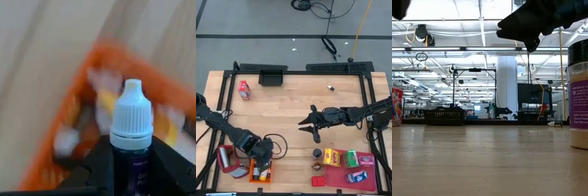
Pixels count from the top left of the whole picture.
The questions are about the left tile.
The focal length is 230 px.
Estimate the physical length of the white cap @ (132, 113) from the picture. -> 0.026 metres.
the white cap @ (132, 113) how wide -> 0.015 metres.
